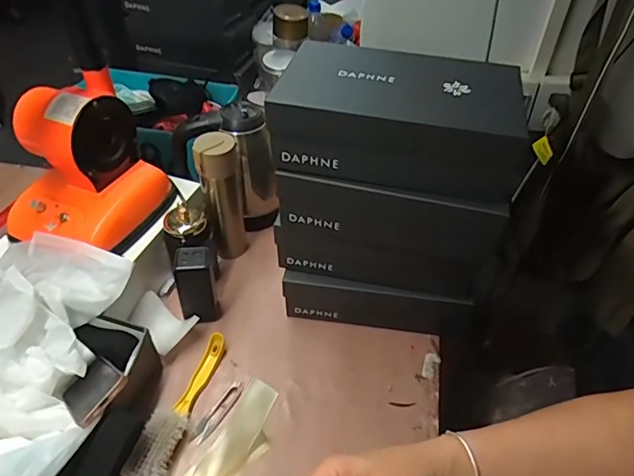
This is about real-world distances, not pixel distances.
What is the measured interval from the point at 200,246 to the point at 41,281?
222mm

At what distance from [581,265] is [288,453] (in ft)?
2.022

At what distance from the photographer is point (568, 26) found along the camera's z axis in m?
0.801

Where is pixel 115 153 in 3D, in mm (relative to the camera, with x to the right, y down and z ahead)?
(-307, -129, 749)

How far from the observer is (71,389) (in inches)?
26.91

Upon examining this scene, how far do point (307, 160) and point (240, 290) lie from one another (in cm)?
34.0

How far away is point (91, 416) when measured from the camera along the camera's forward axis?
58.5 centimetres

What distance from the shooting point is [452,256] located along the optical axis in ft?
2.124

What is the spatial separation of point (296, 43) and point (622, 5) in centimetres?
64.5

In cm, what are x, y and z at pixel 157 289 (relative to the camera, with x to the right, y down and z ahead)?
(-27.2, 8.8, 82.7)

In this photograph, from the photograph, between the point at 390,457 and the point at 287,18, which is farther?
the point at 287,18

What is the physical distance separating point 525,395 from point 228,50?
107.5 cm

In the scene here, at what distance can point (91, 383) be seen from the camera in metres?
0.687

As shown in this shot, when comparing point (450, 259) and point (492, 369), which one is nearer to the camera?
point (450, 259)

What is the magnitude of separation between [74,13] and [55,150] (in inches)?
7.52

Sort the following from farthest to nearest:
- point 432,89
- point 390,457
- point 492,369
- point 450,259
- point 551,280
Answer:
1. point 492,369
2. point 551,280
3. point 450,259
4. point 432,89
5. point 390,457

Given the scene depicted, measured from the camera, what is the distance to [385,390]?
28.17 inches

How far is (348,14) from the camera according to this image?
131.5cm

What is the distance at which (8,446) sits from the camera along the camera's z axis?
572mm

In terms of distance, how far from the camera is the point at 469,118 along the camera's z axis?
0.629m

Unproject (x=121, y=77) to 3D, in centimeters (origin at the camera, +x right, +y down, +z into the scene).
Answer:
(-44.0, -36.2, 111.5)

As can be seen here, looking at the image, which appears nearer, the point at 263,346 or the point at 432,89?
the point at 432,89

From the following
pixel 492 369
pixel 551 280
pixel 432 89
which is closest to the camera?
pixel 432 89
